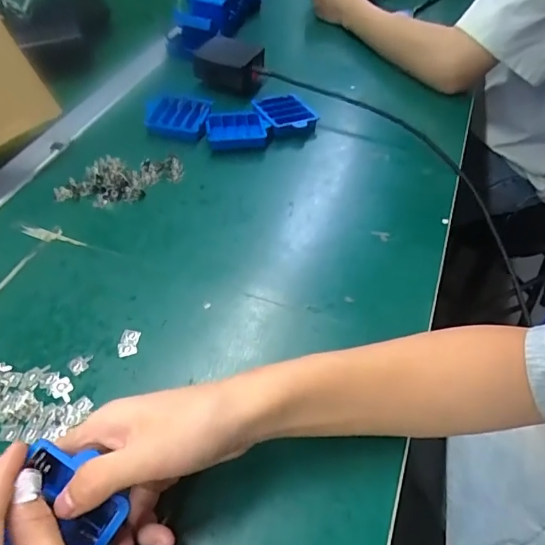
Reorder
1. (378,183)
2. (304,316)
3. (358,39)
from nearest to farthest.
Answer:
(304,316) < (378,183) < (358,39)

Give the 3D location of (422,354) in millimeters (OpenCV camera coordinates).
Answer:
(101, 55, 322)

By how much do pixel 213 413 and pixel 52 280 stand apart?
261 millimetres

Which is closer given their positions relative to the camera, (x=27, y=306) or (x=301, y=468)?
(x=301, y=468)

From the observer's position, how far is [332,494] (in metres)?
0.32

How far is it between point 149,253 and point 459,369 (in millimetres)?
304

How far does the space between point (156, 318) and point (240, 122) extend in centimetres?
29.6

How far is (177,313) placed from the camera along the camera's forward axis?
0.42 m

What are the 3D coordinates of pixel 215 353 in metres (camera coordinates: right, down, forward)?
(-0.047, 0.067, 0.393)

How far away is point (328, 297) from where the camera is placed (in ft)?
1.44

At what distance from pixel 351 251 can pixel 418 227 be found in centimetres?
8.1

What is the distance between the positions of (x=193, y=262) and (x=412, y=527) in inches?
14.33

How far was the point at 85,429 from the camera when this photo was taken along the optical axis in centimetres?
27.8

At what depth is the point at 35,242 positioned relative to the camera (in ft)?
1.58

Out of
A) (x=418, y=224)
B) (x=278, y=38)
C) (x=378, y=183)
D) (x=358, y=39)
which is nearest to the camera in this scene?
(x=418, y=224)

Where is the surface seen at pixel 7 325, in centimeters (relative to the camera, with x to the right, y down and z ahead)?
(-22.9, 4.6, 41.4)

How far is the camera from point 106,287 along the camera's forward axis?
0.45 metres

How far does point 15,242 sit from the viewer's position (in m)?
0.48

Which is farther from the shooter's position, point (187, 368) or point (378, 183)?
point (378, 183)

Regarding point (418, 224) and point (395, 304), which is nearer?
point (395, 304)

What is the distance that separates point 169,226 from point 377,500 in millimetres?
322

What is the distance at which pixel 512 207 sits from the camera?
90.1 centimetres

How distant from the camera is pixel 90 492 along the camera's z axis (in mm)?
245
